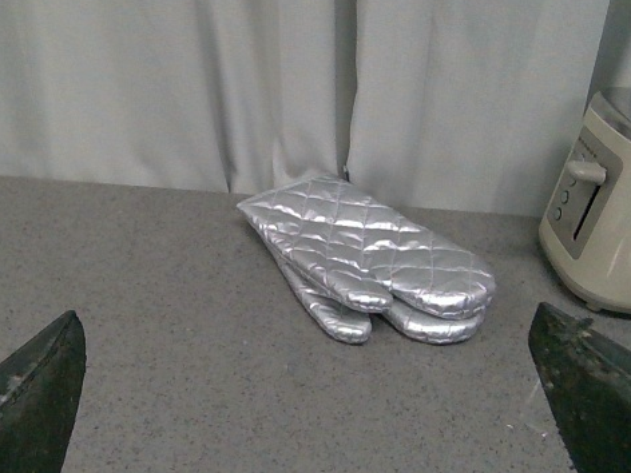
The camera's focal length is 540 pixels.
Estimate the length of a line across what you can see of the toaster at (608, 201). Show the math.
True size ≈ 22.1 cm
Edge pixels: (608, 90), (608, 309)
Apparent size = 309 − 90 = 219 px
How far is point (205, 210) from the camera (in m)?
0.675
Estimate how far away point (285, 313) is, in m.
0.523
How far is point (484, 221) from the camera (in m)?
0.672
